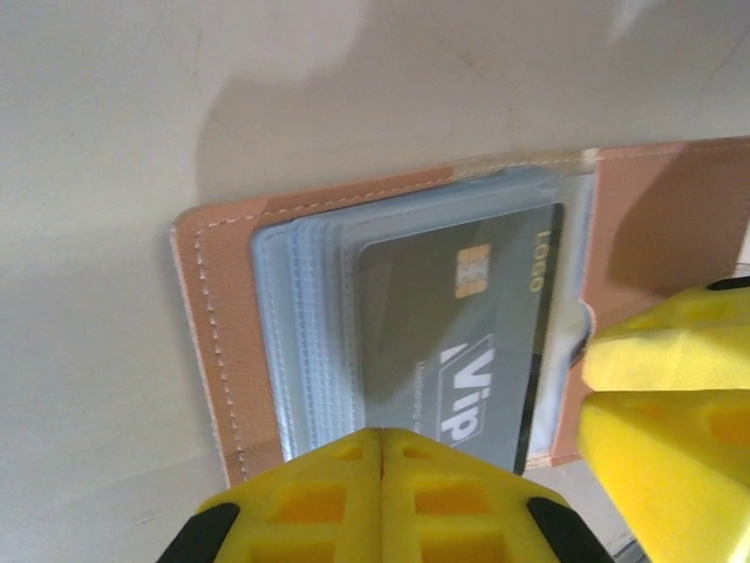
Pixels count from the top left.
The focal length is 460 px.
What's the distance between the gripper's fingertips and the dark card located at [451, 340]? 0.028 m
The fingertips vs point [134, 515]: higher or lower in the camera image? higher
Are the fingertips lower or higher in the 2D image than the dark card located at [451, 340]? lower
